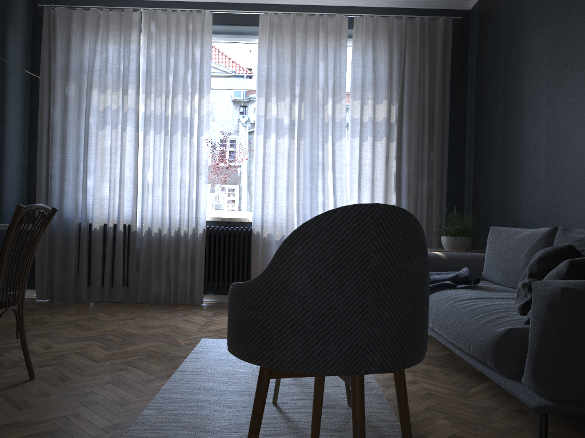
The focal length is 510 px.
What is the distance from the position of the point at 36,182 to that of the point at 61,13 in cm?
161

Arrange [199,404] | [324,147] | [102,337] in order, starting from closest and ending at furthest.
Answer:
[199,404] < [102,337] < [324,147]

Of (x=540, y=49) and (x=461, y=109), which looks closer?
(x=540, y=49)

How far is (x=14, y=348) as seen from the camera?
9.62 feet

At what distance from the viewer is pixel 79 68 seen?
15.6 ft

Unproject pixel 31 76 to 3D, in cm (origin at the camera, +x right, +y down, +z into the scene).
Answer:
(-255, -148, 495)

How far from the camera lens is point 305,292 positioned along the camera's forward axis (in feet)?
4.37

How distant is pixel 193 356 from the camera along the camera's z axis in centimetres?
285

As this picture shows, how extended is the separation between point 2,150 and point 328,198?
117 inches

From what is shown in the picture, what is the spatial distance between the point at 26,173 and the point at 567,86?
184 inches

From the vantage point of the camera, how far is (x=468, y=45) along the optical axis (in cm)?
497

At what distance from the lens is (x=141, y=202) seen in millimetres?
4731

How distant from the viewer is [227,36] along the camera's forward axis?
16.9ft

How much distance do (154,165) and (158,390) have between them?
9.49 feet

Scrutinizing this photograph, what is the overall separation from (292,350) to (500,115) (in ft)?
11.6

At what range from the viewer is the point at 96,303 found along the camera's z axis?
4713 millimetres

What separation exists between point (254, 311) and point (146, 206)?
358 centimetres

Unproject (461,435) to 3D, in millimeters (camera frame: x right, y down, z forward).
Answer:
(617, 763, 1852)

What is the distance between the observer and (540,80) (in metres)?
3.51

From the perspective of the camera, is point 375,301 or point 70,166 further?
point 70,166

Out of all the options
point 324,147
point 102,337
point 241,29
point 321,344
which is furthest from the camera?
point 241,29

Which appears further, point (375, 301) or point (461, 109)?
point (461, 109)

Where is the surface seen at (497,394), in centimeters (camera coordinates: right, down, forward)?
(94, 77, 233)
